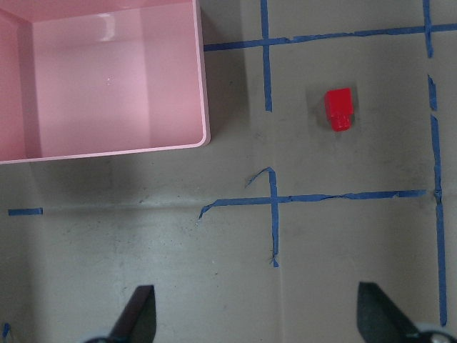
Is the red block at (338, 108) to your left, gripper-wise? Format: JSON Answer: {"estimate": false}
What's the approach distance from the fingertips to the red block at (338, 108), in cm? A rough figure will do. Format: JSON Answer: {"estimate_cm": 32}
